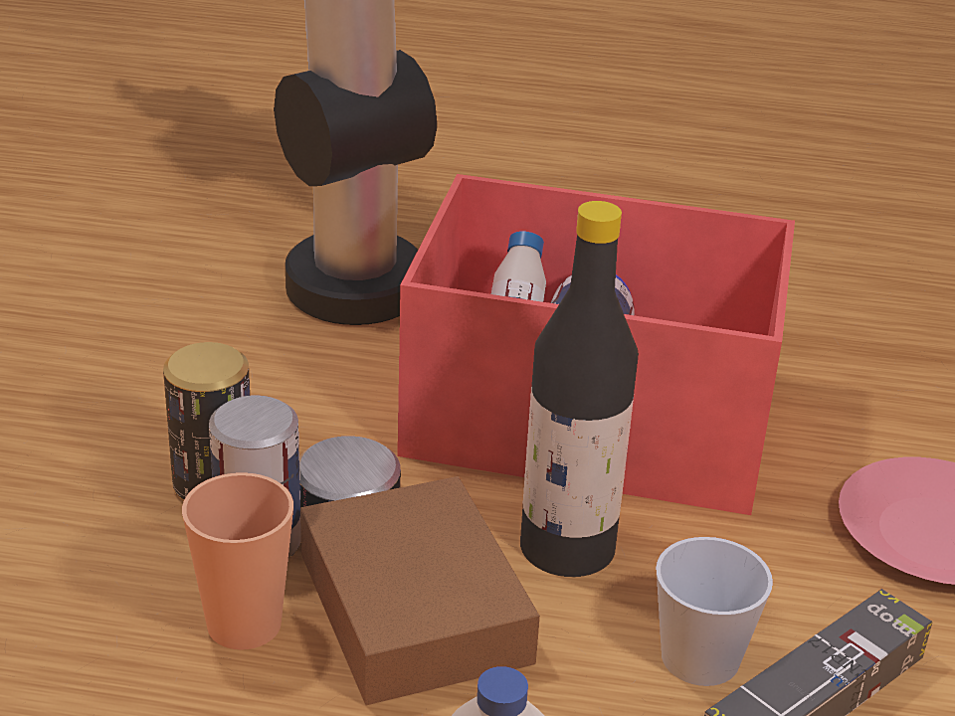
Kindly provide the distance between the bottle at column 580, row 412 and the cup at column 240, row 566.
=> Going straight from the bottle at column 580, row 412 to the cup at column 240, row 566 covers 0.26 m.
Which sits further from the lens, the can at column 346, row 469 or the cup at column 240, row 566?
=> Seen from the camera, of the cup at column 240, row 566 and the can at column 346, row 469 the further one is the can.
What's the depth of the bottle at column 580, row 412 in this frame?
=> From where the picture was taken, the bottle at column 580, row 412 is about 1.14 m away.
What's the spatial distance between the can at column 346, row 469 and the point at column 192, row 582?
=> The distance from the can at column 346, row 469 to the point at column 192, row 582 is 0.15 m.
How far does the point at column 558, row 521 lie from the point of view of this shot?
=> The range from the camera to the point at column 558, row 521 is 1.20 m.
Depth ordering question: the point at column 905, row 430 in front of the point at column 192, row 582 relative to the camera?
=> no
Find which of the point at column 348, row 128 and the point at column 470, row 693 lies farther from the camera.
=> Of the point at column 348, row 128 and the point at column 470, row 693, the one with the larger depth is the point at column 348, row 128.
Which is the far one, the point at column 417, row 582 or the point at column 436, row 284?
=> Between the point at column 417, row 582 and the point at column 436, row 284, the object deeper in the scene is the point at column 436, row 284.
